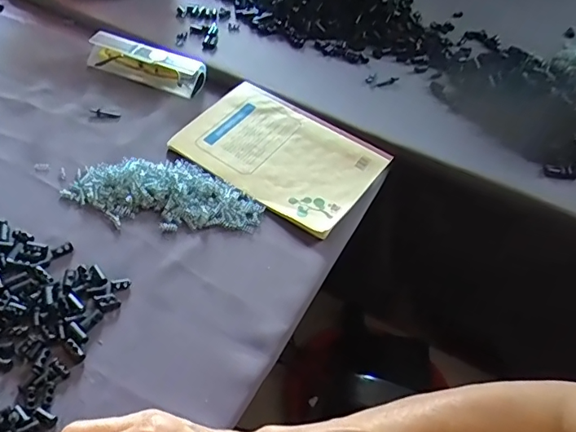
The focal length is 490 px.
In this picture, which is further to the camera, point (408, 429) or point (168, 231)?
point (168, 231)

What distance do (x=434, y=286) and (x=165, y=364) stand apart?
47.2cm

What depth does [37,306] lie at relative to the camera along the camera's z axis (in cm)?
37.7

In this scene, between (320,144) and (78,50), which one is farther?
(78,50)

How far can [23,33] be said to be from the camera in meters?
0.69

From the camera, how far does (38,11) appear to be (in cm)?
73.8

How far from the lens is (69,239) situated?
17.22 inches

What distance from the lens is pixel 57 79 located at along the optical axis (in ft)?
2.02

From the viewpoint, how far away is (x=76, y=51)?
2.196 feet

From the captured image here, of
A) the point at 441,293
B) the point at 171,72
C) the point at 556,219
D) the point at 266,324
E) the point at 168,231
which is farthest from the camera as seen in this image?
the point at 441,293

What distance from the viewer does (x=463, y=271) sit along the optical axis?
0.69 m

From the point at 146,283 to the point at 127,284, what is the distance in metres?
0.02

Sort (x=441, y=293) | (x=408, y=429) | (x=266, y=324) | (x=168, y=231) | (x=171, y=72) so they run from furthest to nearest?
(x=441, y=293) > (x=171, y=72) > (x=168, y=231) > (x=266, y=324) > (x=408, y=429)

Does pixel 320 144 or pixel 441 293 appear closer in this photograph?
pixel 320 144

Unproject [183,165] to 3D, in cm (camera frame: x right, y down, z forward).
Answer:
(-11.0, -5.3, 51.3)

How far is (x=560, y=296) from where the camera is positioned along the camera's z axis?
2.112ft

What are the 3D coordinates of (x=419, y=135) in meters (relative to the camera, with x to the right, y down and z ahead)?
(0.189, -0.116, 0.731)

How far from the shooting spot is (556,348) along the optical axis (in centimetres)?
71.2

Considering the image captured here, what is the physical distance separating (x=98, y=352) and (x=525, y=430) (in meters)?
0.30

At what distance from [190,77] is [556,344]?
2.003ft

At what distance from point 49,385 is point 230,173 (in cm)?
27.4

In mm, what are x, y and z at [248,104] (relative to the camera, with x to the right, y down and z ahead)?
(-49, -134, 594)

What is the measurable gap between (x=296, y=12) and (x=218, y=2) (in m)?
0.14
